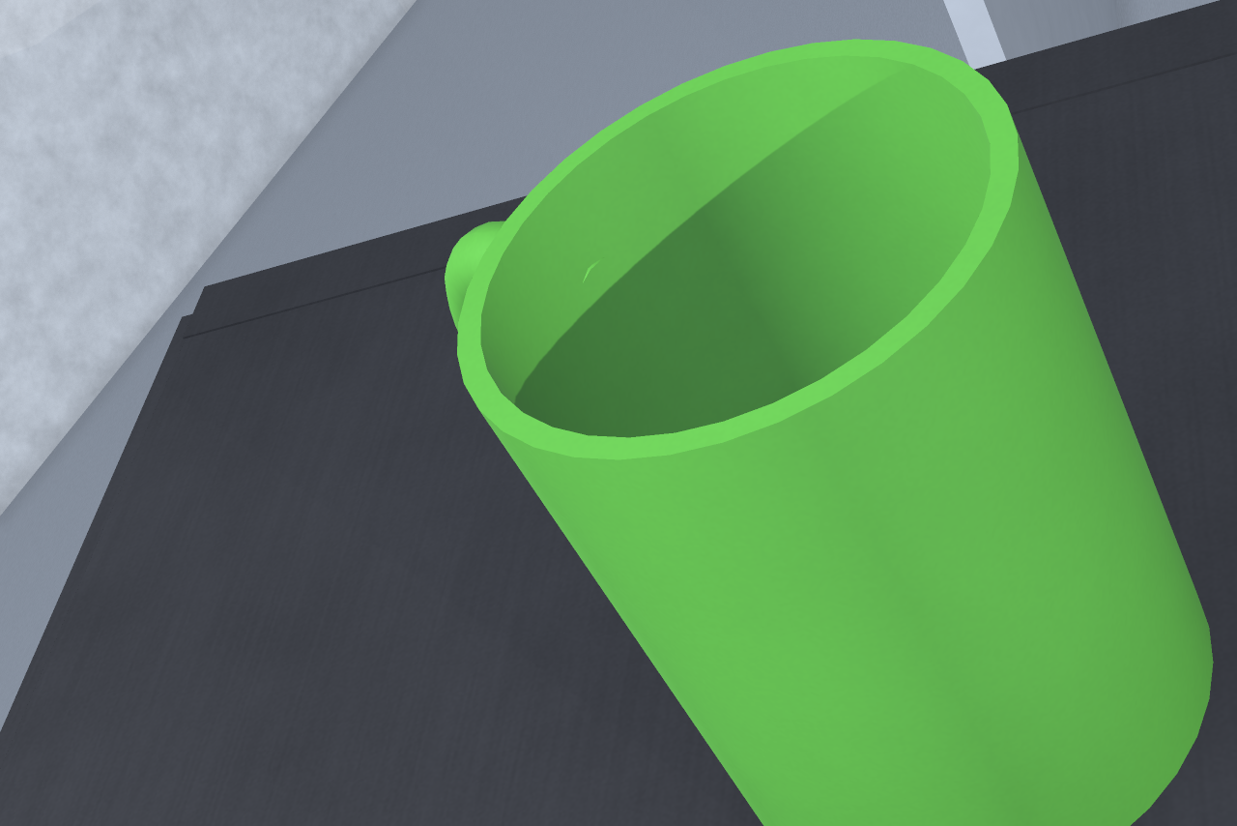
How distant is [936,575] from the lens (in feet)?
0.678

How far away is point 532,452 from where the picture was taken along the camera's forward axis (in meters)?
0.205

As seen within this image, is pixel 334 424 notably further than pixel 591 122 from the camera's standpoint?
No

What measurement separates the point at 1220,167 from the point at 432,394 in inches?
5.78

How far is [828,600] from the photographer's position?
20.6 centimetres

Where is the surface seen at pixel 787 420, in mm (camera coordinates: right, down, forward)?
(16, 1, 190)

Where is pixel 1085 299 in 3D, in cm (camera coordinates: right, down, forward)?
(7.4, -1.8, 31.0)

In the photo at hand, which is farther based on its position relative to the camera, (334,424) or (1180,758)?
(334,424)

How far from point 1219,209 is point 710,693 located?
13.5 cm

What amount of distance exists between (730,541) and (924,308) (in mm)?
31

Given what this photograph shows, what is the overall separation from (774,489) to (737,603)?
0.018 m

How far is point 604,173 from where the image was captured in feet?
0.790

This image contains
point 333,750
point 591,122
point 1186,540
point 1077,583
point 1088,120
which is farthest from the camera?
point 591,122

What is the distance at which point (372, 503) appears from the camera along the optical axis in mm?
354

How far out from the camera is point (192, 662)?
344 mm

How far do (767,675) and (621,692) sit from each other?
7.9 centimetres

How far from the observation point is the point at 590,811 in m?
0.280

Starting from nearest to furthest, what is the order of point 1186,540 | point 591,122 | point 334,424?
1. point 1186,540
2. point 334,424
3. point 591,122

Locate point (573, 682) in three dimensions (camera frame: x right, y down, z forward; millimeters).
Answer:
(-7, 41, 300)

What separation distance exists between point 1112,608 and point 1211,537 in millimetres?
49

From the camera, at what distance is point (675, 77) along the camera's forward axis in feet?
10.976

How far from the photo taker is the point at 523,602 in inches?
12.50
